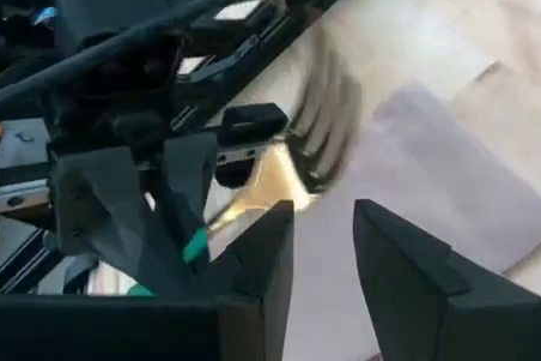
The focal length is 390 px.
how far is the green-handled fork seen at 312,136 in front of gripper along the direction its pointing
In inches, please. Answer in JSON. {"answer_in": 7.0}
